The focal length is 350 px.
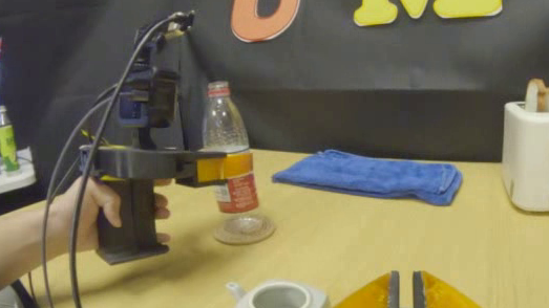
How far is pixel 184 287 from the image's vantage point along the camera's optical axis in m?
0.343

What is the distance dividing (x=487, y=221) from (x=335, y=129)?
1.611 feet

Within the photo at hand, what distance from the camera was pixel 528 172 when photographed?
0.350m

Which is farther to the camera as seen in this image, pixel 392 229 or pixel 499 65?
pixel 499 65

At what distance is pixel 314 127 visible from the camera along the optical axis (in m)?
0.853

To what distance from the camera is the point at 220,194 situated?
1.498 feet

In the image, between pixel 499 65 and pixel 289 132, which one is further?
pixel 289 132

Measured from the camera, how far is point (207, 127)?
0.446 m

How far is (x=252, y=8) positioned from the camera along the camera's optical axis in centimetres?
96.9

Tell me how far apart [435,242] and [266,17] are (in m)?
0.855

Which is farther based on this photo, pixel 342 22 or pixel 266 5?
pixel 266 5

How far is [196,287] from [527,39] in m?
0.697

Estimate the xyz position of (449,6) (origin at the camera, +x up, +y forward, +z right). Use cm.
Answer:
(35.5, 56.1, 34.0)

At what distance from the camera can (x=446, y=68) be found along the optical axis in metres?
0.596

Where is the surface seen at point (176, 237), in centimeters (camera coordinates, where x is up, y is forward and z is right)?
(-13.6, 47.3, -15.5)

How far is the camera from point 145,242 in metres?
0.314

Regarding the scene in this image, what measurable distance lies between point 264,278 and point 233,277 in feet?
0.119
